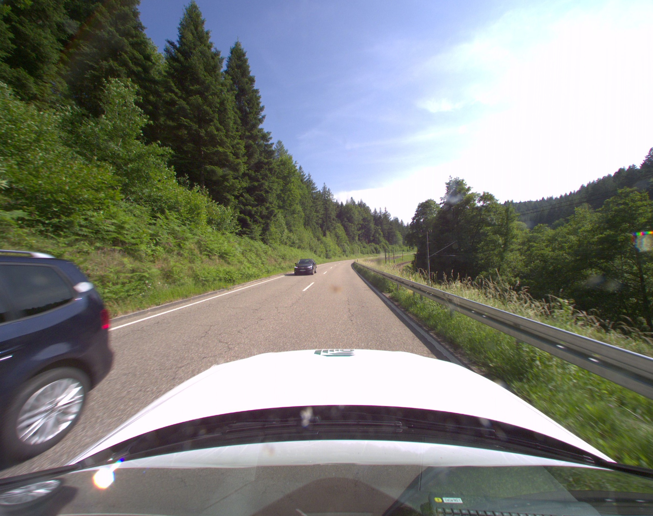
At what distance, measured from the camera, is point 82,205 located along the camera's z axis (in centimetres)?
763

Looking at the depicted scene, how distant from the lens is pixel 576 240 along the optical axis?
2968cm

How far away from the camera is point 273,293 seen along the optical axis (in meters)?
10.8

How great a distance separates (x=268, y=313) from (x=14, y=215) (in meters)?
6.28

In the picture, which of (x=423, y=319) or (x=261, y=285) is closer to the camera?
(x=423, y=319)

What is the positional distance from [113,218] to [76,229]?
1488 mm

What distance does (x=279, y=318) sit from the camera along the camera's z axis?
626 cm

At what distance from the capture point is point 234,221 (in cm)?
2099

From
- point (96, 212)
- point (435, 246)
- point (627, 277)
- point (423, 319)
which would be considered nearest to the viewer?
point (423, 319)

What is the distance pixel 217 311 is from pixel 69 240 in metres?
4.31

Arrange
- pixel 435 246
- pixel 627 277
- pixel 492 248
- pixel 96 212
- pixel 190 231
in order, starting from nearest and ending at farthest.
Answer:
pixel 96 212 → pixel 190 231 → pixel 627 277 → pixel 492 248 → pixel 435 246

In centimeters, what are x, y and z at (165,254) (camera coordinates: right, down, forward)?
(-718, -9, 1059)

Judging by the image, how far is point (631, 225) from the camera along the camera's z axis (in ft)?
84.4

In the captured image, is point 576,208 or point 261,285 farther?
point 576,208

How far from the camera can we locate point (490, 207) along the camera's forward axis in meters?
53.3

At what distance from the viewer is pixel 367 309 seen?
24.0 feet

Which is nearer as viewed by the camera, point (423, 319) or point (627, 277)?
point (423, 319)

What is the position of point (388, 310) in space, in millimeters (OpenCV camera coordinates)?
(1685, 1549, 7117)

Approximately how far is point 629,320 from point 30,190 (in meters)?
45.2

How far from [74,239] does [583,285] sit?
43.5m

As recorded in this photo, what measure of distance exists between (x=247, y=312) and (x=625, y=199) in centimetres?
4064

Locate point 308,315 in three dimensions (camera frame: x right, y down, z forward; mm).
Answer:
(-619, 1581, 6640)

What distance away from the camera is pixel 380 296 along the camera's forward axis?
9782mm
